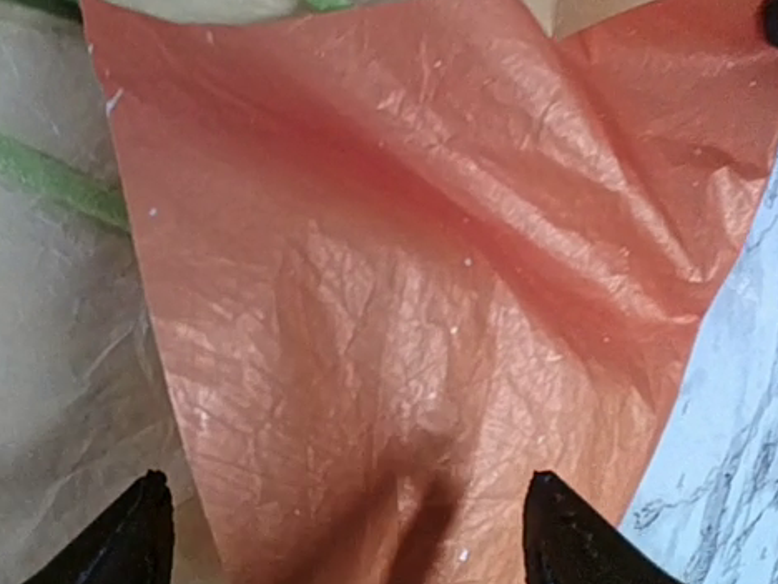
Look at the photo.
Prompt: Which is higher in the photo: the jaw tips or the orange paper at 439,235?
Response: The orange paper at 439,235 is higher in the photo.

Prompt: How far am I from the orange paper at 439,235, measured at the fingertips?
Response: The gap is 0.066 metres.

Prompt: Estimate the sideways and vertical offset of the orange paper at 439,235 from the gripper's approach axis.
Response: It's 0.022 metres to the right and 0.027 metres up in the gripper's frame.

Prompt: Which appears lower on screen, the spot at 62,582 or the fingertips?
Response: In the picture, the spot at 62,582 appears lower than the fingertips.

